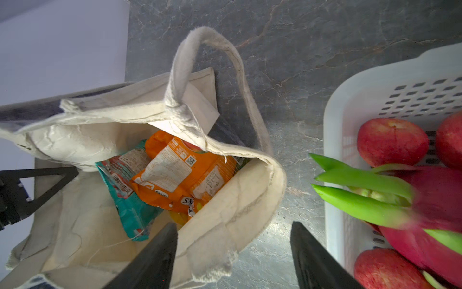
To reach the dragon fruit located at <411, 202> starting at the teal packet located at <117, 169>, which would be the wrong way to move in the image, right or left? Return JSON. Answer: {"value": "left"}
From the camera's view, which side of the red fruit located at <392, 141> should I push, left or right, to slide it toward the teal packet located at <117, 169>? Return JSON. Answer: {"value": "right"}
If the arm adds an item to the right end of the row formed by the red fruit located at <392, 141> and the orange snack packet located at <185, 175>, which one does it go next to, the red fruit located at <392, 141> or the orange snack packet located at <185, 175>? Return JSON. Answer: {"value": "the red fruit"}
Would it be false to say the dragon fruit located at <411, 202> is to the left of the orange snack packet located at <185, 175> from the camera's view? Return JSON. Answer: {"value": "yes"}
